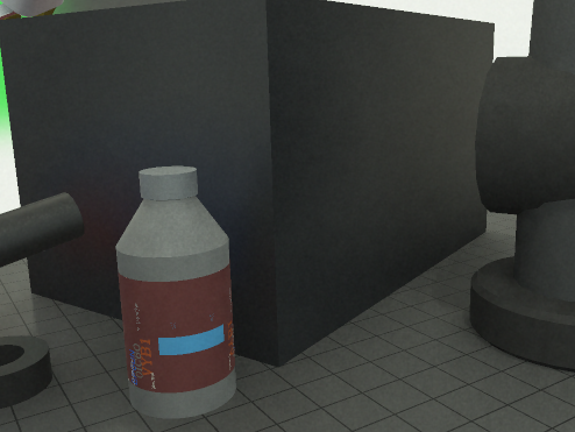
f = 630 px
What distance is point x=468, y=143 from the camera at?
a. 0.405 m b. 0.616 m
b

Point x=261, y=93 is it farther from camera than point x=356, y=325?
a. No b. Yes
a

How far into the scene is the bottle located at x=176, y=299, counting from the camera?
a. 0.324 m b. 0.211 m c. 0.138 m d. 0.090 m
a

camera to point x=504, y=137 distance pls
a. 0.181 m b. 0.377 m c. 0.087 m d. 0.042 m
b

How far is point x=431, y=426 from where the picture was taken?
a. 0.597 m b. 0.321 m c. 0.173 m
b

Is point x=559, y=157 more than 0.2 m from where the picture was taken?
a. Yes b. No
a

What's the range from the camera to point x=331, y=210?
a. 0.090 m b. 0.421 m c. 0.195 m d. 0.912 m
b

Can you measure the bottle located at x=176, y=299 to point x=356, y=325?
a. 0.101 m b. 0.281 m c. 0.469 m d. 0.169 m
d

